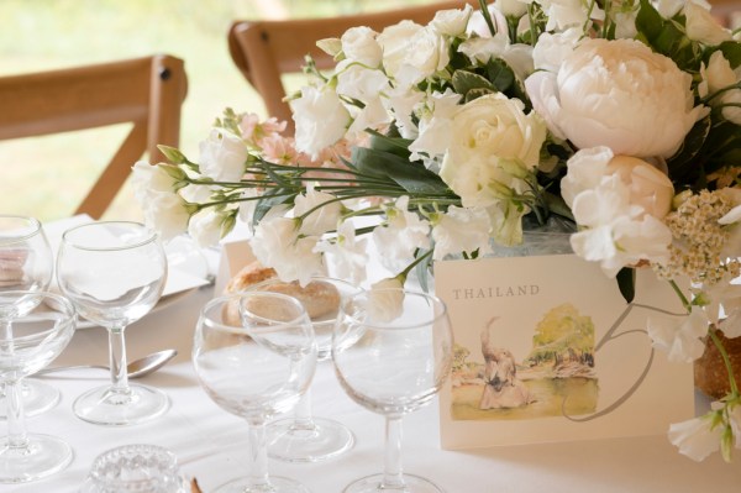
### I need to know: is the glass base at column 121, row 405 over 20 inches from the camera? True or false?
true

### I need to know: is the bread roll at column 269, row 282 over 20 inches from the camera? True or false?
true

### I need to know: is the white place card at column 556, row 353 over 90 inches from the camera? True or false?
false

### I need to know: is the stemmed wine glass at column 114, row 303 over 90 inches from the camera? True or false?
false

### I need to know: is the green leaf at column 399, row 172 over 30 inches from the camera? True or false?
true

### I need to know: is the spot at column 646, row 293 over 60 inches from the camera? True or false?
false

